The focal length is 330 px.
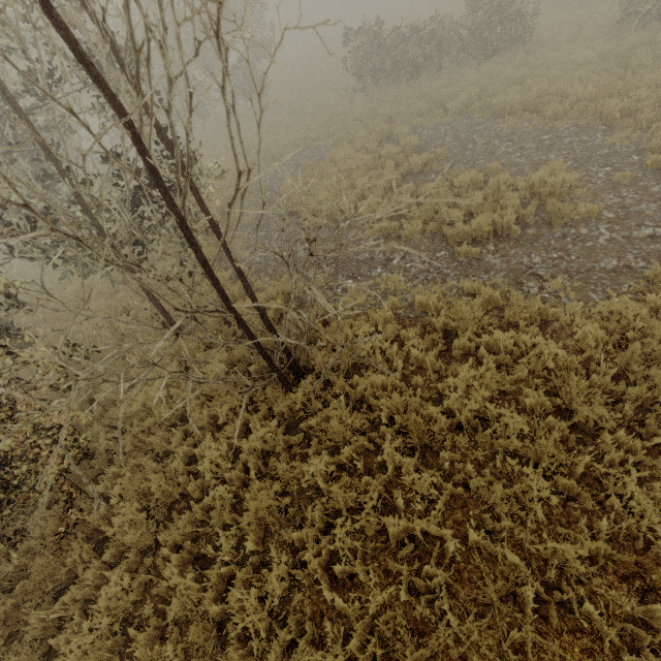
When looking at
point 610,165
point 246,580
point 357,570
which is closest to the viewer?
point 357,570

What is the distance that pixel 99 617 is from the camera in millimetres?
3939

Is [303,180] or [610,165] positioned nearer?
[610,165]

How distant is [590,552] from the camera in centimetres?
341

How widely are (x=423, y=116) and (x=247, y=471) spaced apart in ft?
55.6

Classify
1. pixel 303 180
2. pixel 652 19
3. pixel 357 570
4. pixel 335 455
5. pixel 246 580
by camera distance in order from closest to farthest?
pixel 357 570, pixel 246 580, pixel 335 455, pixel 303 180, pixel 652 19

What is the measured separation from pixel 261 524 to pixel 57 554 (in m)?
2.92

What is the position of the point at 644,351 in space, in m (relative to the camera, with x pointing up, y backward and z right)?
(-0.28, -4.41, 4.20)

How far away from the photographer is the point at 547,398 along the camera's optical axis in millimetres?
4500

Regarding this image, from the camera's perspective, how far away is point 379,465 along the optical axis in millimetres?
4703

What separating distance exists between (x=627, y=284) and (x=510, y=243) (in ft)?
7.48

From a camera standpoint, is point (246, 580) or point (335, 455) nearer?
point (246, 580)

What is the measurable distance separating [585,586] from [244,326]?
474cm

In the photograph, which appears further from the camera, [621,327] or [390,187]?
[390,187]

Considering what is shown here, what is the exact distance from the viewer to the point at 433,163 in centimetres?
1101

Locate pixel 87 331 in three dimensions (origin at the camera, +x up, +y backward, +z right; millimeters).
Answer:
(-15, -9336, -6871)

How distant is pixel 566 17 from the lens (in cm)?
1895

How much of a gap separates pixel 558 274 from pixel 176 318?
27.0 feet

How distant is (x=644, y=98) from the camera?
32.7 feet

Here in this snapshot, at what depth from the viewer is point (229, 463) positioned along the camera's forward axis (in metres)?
5.26

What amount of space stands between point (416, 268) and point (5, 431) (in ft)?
24.7

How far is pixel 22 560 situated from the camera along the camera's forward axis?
15.3 feet
